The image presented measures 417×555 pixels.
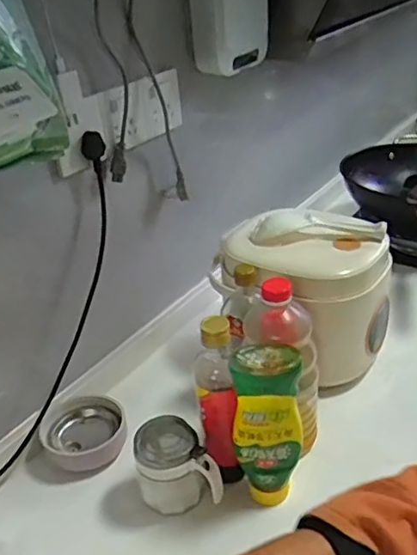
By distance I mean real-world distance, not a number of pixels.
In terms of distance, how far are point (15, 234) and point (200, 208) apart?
32.0cm

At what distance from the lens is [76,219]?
0.83m

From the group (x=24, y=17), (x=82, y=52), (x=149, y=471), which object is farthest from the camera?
(x=82, y=52)

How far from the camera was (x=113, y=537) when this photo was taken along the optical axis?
0.71 meters

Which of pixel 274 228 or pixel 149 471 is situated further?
pixel 274 228

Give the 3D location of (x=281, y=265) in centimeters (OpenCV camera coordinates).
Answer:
(11.3, -1.7, 89.5)

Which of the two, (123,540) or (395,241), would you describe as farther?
(395,241)

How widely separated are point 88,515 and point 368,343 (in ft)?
1.57

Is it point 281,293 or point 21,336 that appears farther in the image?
point 21,336

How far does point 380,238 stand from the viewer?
858mm

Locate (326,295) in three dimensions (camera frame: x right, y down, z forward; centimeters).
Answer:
(16.6, 2.5, 81.0)

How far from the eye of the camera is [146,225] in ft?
3.33

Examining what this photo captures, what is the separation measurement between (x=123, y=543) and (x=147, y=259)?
507 mm

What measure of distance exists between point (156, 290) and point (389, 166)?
0.65 meters

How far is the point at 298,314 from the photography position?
72.9 centimetres

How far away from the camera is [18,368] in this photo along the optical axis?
0.83 m

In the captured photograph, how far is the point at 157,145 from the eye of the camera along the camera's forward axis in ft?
2.95

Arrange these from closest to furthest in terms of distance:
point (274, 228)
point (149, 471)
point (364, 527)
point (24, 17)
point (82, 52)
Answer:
point (364, 527) → point (24, 17) → point (149, 471) → point (82, 52) → point (274, 228)

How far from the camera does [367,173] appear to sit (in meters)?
1.38

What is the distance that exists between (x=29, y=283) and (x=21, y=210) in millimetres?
105

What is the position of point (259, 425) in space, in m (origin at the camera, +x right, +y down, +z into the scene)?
(0.058, 0.171, 0.656)

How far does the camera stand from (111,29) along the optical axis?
2.562 ft

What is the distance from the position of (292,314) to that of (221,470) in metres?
0.21
